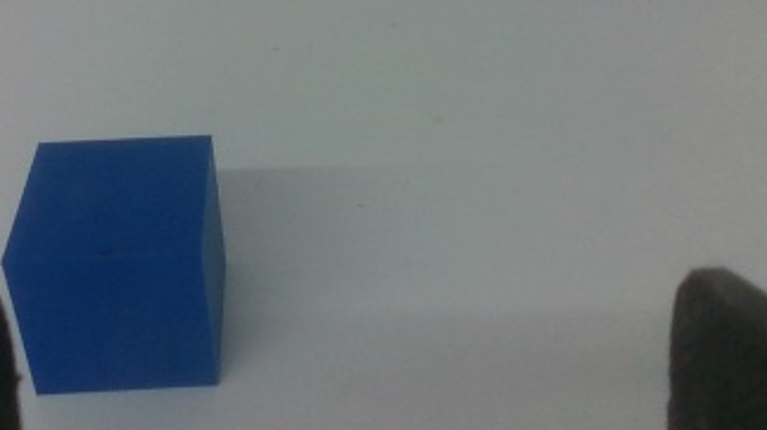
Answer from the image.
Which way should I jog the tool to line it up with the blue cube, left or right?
The blue cube? left.
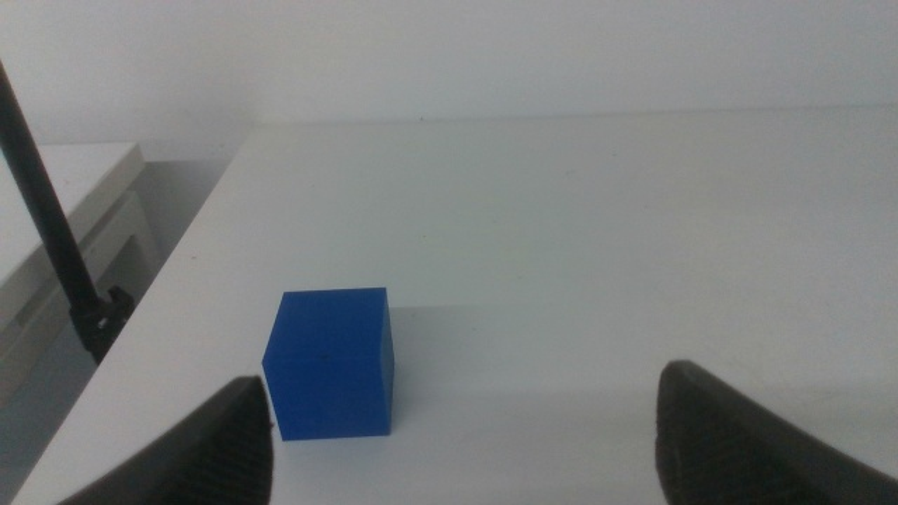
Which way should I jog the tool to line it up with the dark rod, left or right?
The dark rod? left.
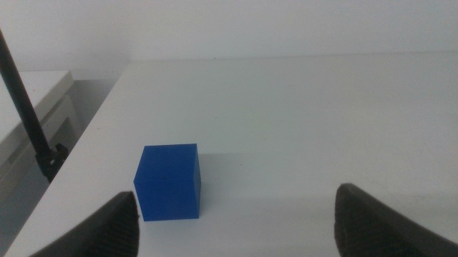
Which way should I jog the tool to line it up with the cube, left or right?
The cube? left.
